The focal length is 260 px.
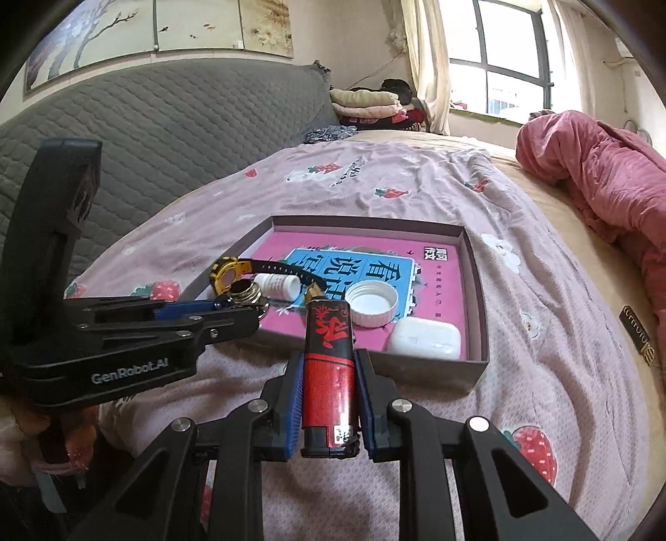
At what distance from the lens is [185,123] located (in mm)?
634

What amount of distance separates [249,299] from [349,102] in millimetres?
1914

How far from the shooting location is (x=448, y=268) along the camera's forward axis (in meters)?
0.285

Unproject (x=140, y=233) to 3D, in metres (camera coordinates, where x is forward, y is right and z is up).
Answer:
(0.491, -0.470, 0.144)

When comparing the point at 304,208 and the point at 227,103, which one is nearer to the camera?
the point at 304,208

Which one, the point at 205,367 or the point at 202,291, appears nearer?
the point at 205,367

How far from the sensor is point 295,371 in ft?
0.330

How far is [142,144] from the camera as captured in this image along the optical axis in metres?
0.516

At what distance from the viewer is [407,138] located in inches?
48.21

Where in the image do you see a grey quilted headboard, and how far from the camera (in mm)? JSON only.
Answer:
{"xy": [167, 133], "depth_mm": 583}

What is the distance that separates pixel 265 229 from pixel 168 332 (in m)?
0.326

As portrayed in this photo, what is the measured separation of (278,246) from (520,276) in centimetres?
35.3

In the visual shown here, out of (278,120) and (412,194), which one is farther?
(278,120)

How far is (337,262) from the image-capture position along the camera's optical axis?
320 millimetres

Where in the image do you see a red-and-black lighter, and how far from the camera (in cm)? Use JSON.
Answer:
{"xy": [329, 366], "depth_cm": 10.7}

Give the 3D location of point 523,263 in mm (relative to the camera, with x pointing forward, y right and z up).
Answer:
(299, 287, 42)

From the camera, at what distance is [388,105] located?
4.800 ft

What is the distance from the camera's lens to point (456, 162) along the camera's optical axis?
26.36 inches

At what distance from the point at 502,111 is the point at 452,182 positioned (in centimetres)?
320.5
